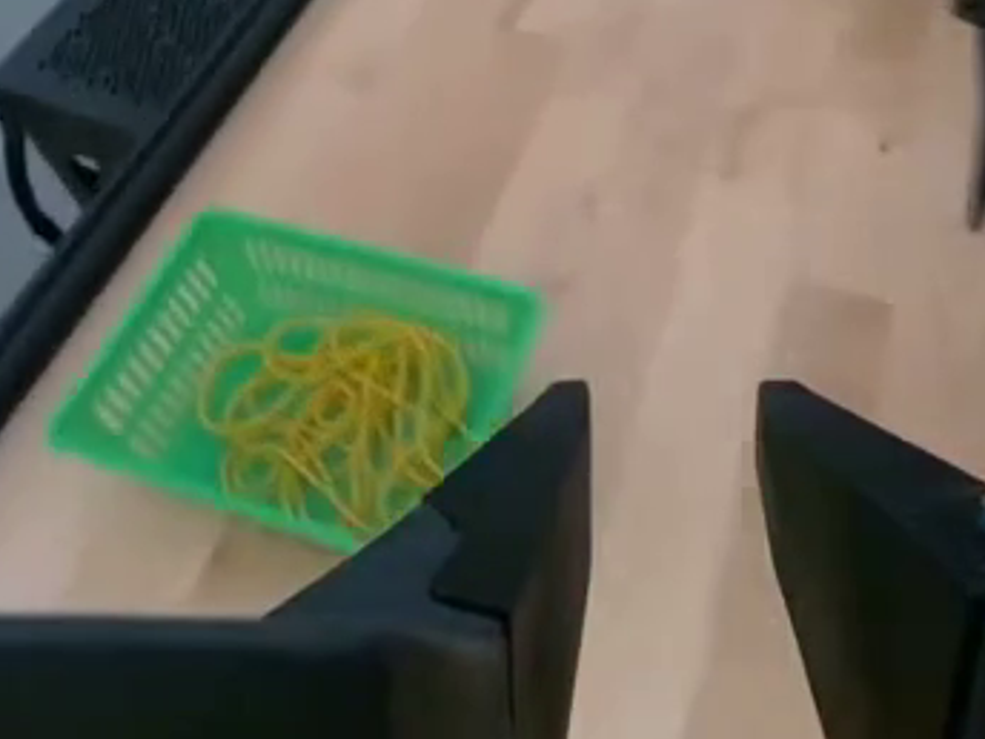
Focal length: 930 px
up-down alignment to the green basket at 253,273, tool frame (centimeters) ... 7.7 down
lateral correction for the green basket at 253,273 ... left
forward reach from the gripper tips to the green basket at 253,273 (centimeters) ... 27.4
